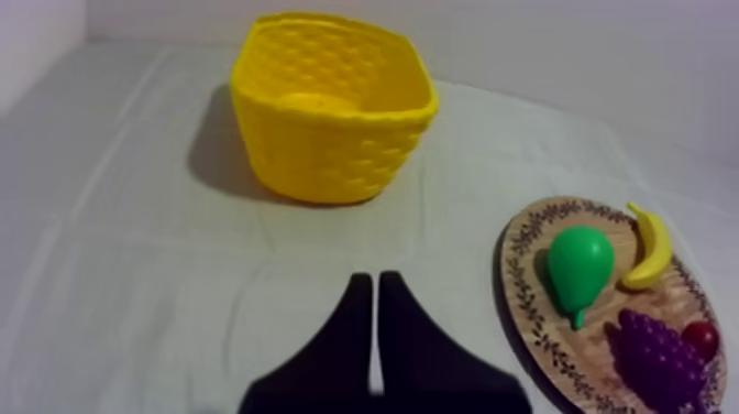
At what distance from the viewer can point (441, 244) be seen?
16.38 inches

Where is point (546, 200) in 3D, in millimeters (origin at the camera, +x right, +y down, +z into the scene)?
(218, -12, 493)

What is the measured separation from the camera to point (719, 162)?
83.9 centimetres

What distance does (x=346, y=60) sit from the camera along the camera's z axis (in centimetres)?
52.7

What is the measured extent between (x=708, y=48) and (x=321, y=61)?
0.814 metres

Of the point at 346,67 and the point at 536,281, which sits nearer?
the point at 536,281

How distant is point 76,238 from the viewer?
0.323 metres

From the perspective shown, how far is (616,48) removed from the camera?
66.5cm

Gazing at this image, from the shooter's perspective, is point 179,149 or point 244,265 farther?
point 179,149

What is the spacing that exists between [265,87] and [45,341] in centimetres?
36.8

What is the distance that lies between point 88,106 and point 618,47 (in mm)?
891

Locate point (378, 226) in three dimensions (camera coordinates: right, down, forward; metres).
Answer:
(0.010, 0.016, 0.420)

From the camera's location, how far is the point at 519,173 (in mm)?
550

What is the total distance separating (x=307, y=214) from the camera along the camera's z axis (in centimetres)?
41.0

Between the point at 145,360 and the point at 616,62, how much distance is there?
0.860m

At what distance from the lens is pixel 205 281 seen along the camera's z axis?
327 mm

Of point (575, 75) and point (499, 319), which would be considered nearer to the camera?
point (499, 319)

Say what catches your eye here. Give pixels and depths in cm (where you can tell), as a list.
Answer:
- banana [647, 248]: 46.3 cm
- board [529, 287]: 37.9 cm
- basket [329, 108]
